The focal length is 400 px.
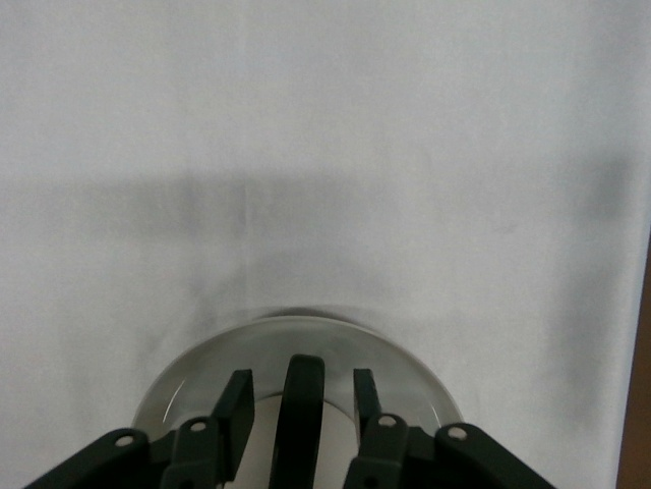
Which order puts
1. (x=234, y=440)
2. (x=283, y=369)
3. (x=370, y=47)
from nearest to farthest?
(x=234, y=440), (x=370, y=47), (x=283, y=369)

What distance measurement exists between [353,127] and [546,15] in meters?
0.102

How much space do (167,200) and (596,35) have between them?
0.726 ft

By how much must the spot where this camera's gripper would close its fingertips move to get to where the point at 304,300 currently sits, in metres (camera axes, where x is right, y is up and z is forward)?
(-0.002, 0.031, 0.045)

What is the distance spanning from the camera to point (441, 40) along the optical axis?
18.4cm

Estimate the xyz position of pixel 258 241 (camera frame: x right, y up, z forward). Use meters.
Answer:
(-0.036, 0.002, 0.204)

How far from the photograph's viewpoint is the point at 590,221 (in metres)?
0.196

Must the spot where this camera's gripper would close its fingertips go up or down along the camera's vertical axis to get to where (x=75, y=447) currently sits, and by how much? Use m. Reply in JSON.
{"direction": "down", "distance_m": 0.059}

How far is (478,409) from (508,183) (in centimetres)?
12.2

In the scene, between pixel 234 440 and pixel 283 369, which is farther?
pixel 283 369

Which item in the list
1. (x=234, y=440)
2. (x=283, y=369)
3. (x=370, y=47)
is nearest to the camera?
(x=234, y=440)

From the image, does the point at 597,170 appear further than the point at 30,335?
No

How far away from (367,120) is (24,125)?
0.172m

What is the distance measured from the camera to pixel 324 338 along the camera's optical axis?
0.673 feet

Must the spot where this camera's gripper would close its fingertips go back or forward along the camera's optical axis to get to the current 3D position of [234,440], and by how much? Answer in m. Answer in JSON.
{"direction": "back", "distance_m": 0.037}

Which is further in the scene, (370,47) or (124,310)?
(124,310)

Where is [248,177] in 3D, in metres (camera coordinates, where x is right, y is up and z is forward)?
(-0.040, 0.034, 0.198)

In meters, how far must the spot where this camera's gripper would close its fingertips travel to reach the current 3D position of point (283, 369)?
0.044

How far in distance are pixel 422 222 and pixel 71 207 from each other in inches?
7.16

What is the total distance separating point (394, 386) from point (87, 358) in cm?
16.9

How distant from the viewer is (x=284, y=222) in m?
0.202

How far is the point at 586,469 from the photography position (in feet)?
0.718

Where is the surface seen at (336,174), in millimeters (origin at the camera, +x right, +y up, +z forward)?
(4, 36, 197)

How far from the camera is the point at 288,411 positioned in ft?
0.530

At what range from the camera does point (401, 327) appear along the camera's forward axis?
0.209 meters

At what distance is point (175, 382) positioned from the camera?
204 mm

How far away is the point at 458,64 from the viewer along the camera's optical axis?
186 millimetres
